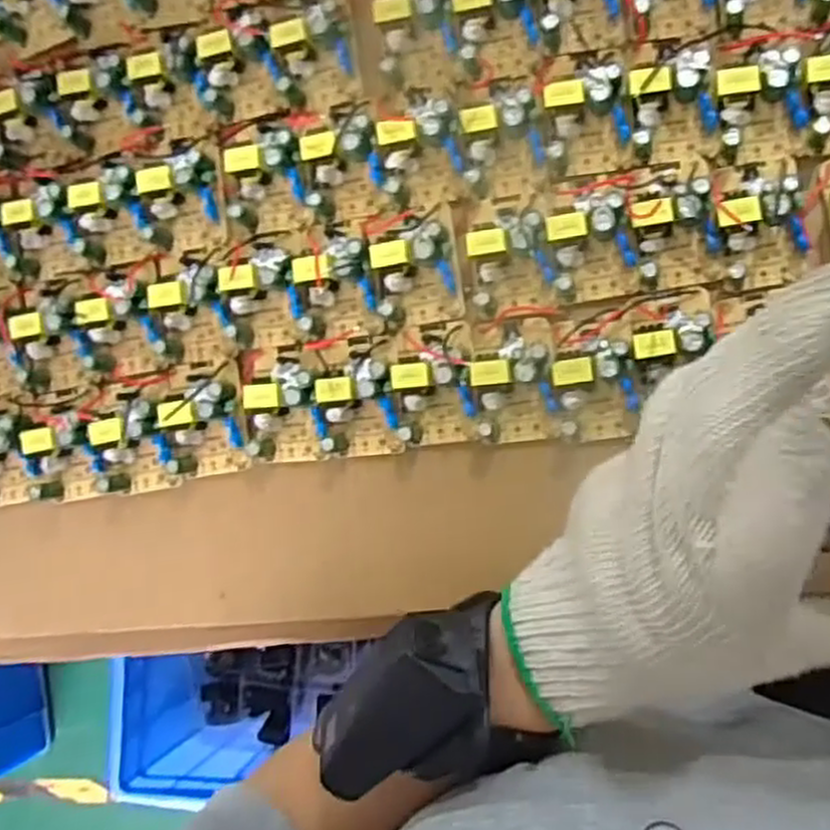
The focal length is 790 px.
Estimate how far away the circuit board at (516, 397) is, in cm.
33.4
